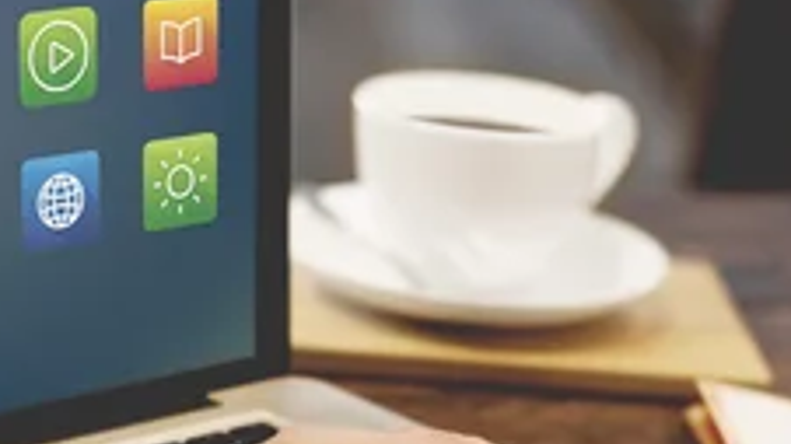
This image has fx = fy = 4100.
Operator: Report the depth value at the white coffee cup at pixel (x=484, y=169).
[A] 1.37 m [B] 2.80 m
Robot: A
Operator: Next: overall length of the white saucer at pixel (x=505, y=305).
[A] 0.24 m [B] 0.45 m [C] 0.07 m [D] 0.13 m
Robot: D
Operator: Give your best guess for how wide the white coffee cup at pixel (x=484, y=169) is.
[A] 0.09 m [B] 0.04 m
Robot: A
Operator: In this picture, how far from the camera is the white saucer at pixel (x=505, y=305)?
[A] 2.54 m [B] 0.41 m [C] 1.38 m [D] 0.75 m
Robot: C
